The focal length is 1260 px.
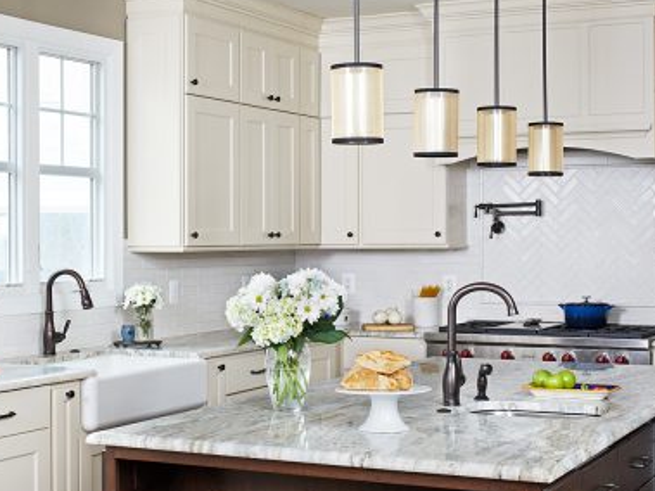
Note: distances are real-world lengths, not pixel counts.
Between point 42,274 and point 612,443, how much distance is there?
300 centimetres

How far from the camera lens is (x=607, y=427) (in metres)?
3.46

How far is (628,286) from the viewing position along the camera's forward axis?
22.7 feet

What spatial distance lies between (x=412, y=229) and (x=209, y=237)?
4.55ft

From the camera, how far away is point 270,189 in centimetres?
678

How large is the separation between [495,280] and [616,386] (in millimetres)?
2926

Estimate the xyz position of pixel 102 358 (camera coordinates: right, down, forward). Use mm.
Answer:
(-971, 489, 5413)

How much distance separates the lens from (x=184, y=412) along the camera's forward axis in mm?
3853

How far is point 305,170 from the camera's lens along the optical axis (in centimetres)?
713

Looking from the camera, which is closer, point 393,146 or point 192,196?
point 192,196

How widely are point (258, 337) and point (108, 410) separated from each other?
0.47 m

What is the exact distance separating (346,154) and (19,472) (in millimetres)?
3194

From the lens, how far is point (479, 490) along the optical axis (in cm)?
294

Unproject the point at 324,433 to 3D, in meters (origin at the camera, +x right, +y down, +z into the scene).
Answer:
(-0.01, 0.50, 3.36)

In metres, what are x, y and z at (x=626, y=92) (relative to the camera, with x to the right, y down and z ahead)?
(1.53, -0.78, 6.45)

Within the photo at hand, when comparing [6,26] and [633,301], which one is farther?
[633,301]

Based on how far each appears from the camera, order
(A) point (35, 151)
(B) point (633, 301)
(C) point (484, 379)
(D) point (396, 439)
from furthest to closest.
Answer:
(B) point (633, 301) > (A) point (35, 151) > (C) point (484, 379) > (D) point (396, 439)

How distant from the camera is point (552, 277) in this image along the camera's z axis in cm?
709

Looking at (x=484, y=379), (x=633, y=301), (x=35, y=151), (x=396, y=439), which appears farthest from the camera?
(x=633, y=301)

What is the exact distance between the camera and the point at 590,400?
3857mm

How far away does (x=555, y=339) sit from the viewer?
6.41 metres

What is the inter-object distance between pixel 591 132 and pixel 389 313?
61.2 inches

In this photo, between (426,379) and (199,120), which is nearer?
(426,379)
